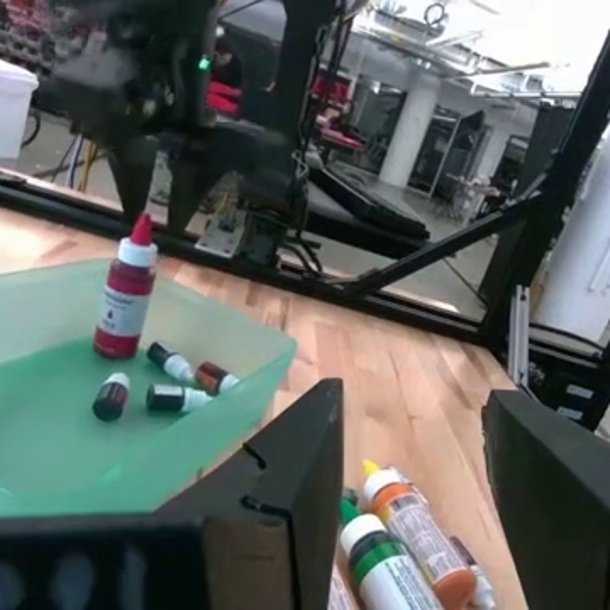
How far is the orange-labelled bottle from where the fingertips are (meters)? No need to be exact. Digits only. Answer: 0.24
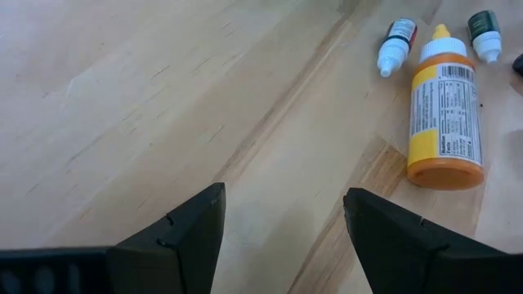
How far is the orange bottle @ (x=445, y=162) from where the fingertips are (meters)? No need to be exact. Digits only. Answer: 0.09
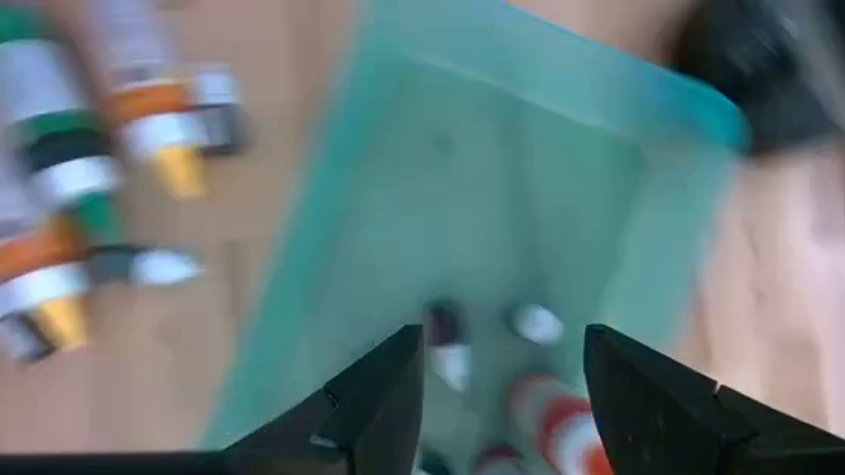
How far is the teal tray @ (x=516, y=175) from where the fingertips are (meters)? No need to be exact. Digits only. Answer: 0.20
